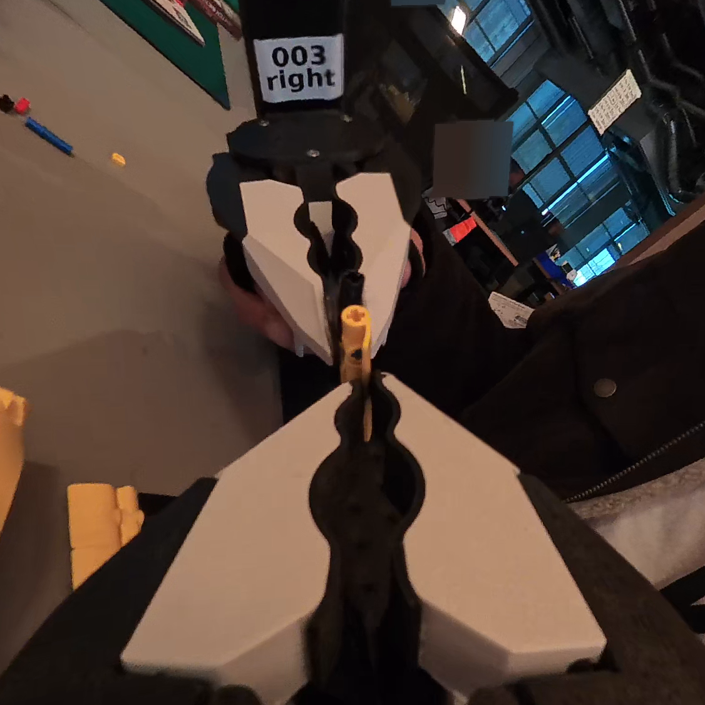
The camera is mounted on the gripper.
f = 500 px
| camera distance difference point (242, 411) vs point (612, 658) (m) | 0.217 |
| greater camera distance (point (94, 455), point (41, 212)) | point (41, 212) |
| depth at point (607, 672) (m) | 0.056 |
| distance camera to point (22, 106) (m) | 0.319 |
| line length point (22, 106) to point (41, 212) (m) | 0.088 |
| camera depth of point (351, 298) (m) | 0.161 |
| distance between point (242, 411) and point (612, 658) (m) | 0.236 |
